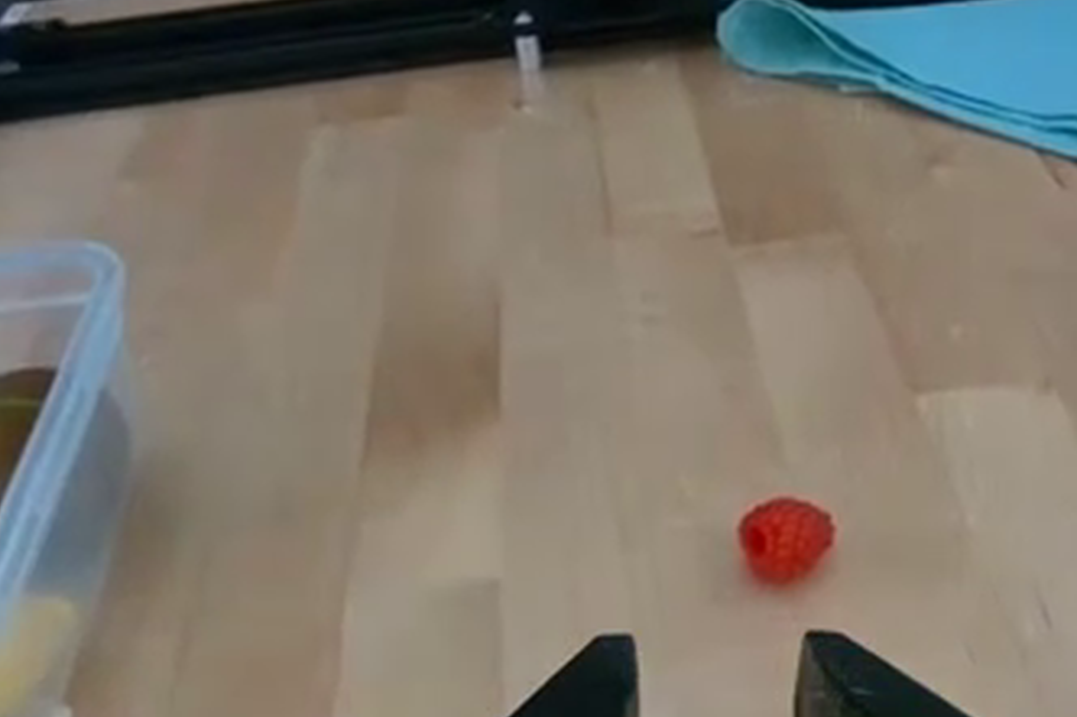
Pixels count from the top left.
### Which side of the image, right or left, is farther from the raspberry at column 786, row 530? Answer in JSON.
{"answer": "left"}

### Starting at the middle of the photo, does the path to the raspberry head away from or towards the left border? Answer in JSON.
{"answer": "away from"}

